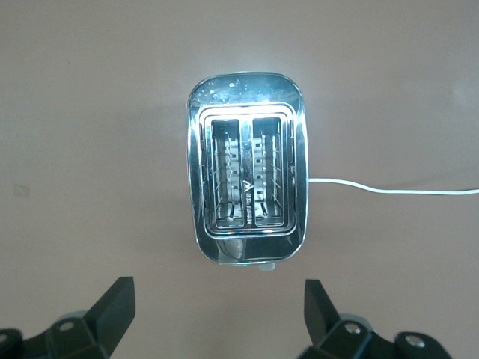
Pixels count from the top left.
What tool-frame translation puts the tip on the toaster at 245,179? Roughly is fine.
right: 19 mm, then up: 36 mm, then forward: 216 mm
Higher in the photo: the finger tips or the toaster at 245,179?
the toaster at 245,179
